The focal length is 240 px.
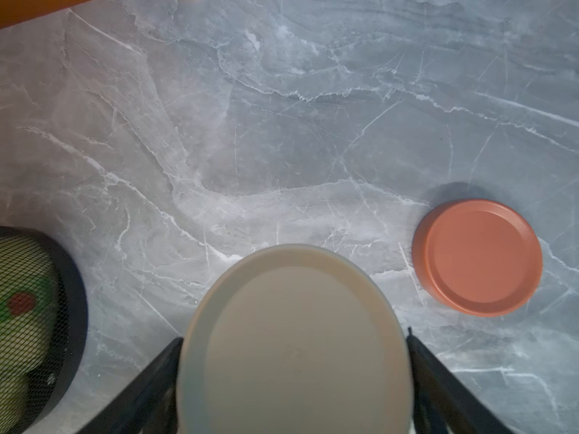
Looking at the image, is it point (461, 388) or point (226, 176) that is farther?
point (226, 176)

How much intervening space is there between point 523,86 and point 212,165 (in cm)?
28.0

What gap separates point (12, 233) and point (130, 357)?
0.154m

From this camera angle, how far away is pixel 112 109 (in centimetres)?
26.1

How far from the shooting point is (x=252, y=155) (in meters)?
0.232

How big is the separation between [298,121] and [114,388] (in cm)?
28.9

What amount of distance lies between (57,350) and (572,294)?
0.431 m

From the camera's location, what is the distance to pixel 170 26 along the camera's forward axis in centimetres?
25.9

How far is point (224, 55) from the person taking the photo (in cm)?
24.6

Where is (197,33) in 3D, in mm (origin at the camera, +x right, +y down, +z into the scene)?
(-96, -180, 253)

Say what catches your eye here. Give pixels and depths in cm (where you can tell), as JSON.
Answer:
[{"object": "reddish-brown lid", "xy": [476, 257], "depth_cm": 17.9}, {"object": "beige lid", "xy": [294, 301]}]

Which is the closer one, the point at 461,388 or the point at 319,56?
the point at 461,388

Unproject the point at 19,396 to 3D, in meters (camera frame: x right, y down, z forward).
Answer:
(-0.238, 0.148, 0.224)

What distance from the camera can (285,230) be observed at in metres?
0.221

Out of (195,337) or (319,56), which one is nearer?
(195,337)

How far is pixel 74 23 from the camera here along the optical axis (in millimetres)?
280

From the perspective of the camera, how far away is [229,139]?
237 mm

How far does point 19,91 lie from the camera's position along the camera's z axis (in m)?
0.283
